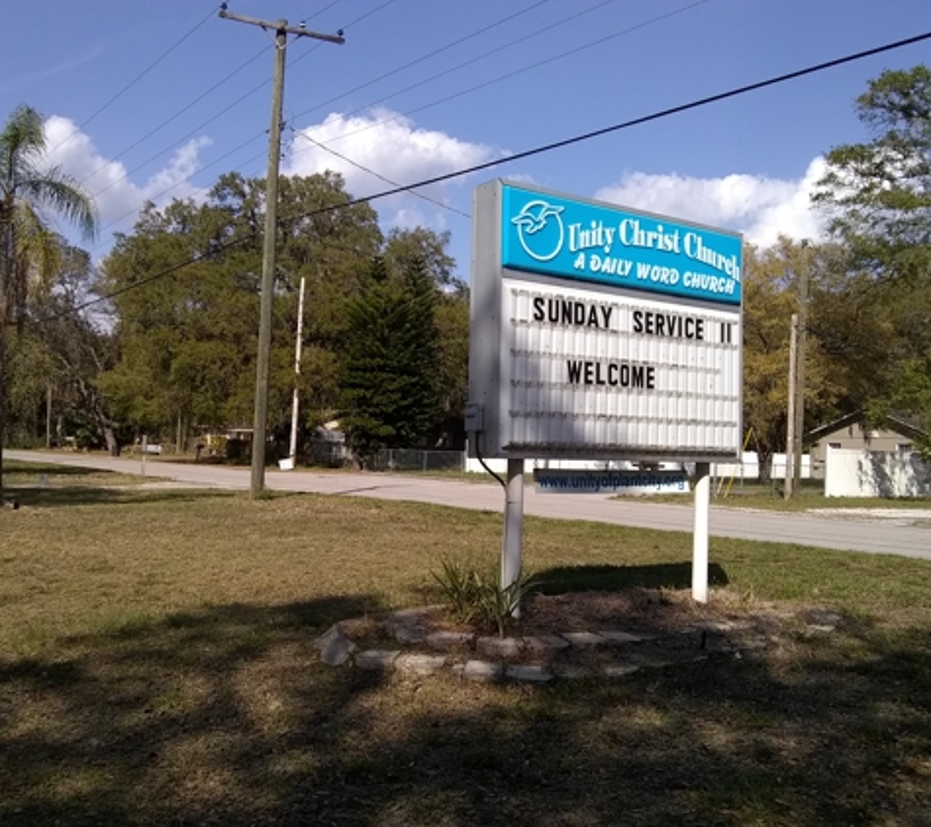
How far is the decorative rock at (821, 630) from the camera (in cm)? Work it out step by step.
Endpoints: (804, 630), (835, 629)
Real size ~ 24.8 cm
Size in the image = sqrt((835 - 804)**2 + (630 - 629)**2) = 31 px
Focal length ~ 1020 px
Distance = focal length * real size / size in the image = 1020 * 24.8 / 31 = 816.0 cm
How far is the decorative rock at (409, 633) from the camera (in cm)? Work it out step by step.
Endpoints: (385, 626), (427, 634)
Real size ~ 29.8 cm
Size in the image = sqrt((427 - 385)**2 + (634 - 626)**2) = 43 px
Distance = focal length * real size / size in the image = 1020 * 29.8 / 43 = 706.9 cm
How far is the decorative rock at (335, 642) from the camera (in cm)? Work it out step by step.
Endpoints: (327, 629), (349, 662)
Real size ~ 27.2 cm
Size in the image = sqrt((349 - 327)**2 + (662 - 629)**2) = 40 px
Distance = focal length * real size / size in the image = 1020 * 27.2 / 40 = 693.6 cm
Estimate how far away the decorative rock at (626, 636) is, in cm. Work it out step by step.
Endpoints: (601, 636), (652, 636)
Real size ~ 36.7 cm
Size in the image = 652 - 601 = 51 px
Distance = focal length * real size / size in the image = 1020 * 36.7 / 51 = 734.0 cm
